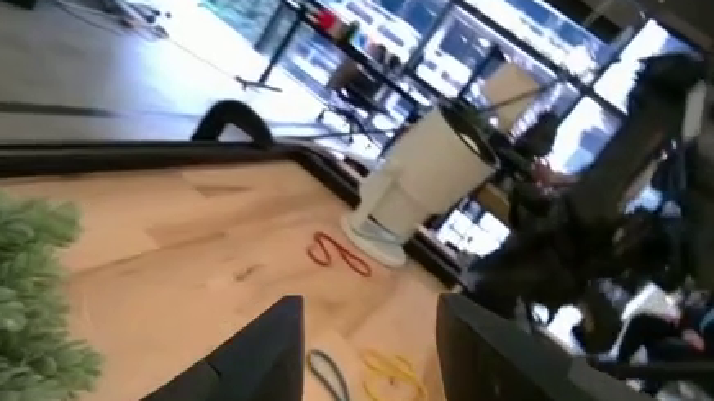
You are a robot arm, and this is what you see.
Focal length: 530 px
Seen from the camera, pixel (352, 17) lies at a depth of 15.0 feet.
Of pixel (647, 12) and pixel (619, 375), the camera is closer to pixel (619, 375).
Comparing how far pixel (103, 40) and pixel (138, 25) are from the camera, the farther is pixel (138, 25).
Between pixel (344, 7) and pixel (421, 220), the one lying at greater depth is pixel (344, 7).
